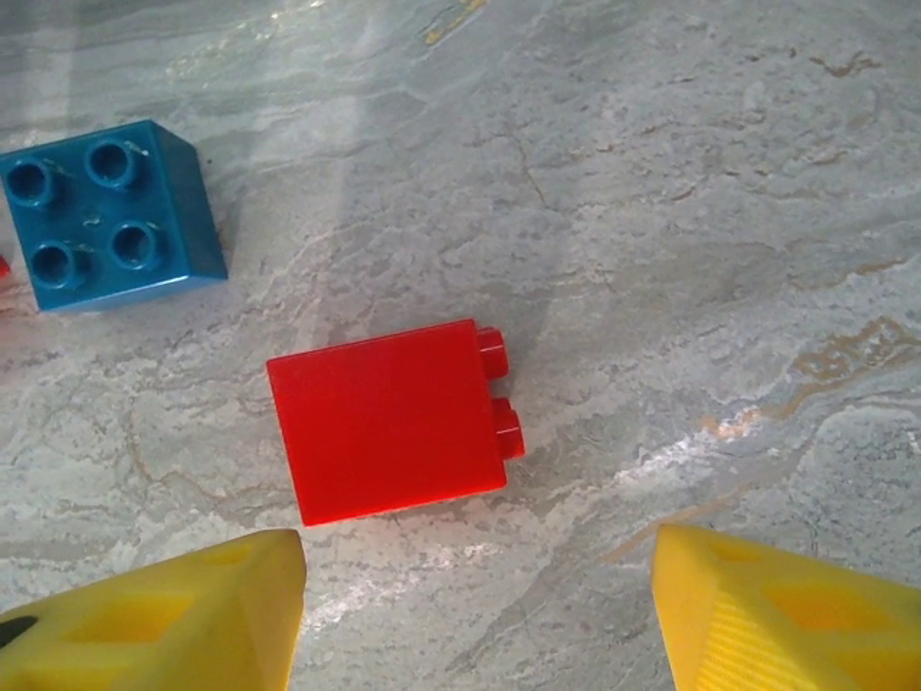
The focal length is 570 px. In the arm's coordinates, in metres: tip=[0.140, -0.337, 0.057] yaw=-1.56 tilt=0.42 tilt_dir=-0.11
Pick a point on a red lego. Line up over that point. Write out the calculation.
Red lego: at (384, 421)
Going straight down, the gripper lands at: (466, 489)
Offset right in the picture ~ -0.017 m
Offset up in the picture ~ 0.021 m
Picture right, in the arm's axes = (cos(yaw), sin(yaw)) = (cos(-1.56), sin(-1.56)) = (0.011, -1.000)
Picture up, in the arm's axes = (-sin(yaw), cos(yaw)) = (1.000, 0.011)
Move = offset right * picture right + offset up * picture up = -0.017 * (0.011, -1.000) + 0.021 * (1.000, 0.011) = (0.021, 0.017) m
New position = tip + move = (0.140, -0.337) + (0.021, 0.017) = (0.161, -0.320) m
Length of the move = sqrt(0.021**2 + 0.017**2) = 0.027 m
Already lined up (within 0.02 m)? 0.027 >= 0.02, so no
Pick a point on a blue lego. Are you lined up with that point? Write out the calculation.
Blue lego: at (108, 216)
Going straight down, the gripper lands at: (466, 489)
Offset right in the picture ~ -0.071 m
Offset up in the picture ~ 0.061 m
Picture right, in the arm's axes = (cos(yaw), sin(yaw)) = (cos(-1.56), sin(-1.56)) = (0.011, -1.000)
Picture up, in the arm's axes = (-sin(yaw), cos(yaw)) = (1.000, 0.011)
Move = offset right * picture right + offset up * picture up = -0.071 * (0.011, -1.000) + 0.061 * (1.000, 0.011) = (0.060, 0.072) m
New position = tip + move = (0.140, -0.337) + (0.060, 0.072) = (0.200, -0.265) m
Length of the move = sqrt(0.060**2 + 0.072**2) = 0.094 m
Lined up (within 0.02 m)? 0.094 >= 0.02, so no
